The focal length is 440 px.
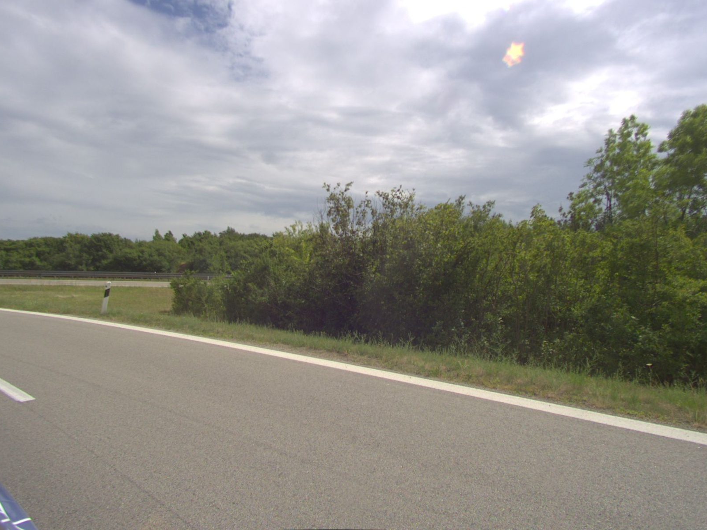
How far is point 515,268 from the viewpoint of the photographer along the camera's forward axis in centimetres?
1147

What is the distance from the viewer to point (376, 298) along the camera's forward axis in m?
13.0

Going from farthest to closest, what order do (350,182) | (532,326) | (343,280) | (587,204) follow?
(587,204) → (350,182) → (343,280) → (532,326)

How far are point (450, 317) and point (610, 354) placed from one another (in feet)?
12.3

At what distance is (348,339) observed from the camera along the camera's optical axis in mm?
13499

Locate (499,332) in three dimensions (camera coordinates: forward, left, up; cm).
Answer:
(1154, -376, -170)

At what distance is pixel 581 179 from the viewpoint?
55.7ft

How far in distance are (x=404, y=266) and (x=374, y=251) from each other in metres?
2.63

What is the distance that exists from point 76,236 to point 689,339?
267ft

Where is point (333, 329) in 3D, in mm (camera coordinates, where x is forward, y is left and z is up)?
(13592, 621, -1945)

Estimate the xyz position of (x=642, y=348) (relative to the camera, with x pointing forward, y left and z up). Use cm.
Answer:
(1015, -646, -182)

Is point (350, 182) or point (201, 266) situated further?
point (201, 266)

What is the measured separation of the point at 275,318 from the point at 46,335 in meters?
7.41

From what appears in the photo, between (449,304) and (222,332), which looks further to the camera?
(449,304)

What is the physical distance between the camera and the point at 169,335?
9.66 metres

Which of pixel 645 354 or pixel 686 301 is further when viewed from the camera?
pixel 686 301

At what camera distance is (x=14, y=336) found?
967 cm

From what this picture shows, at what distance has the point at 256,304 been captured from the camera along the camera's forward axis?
49.4ft

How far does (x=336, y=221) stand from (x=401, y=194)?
91.6 inches

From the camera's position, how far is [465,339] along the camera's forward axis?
40.2ft

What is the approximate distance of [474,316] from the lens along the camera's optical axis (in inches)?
540

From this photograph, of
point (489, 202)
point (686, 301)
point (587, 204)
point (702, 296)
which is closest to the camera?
point (702, 296)

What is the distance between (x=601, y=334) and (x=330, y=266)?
7.37 meters
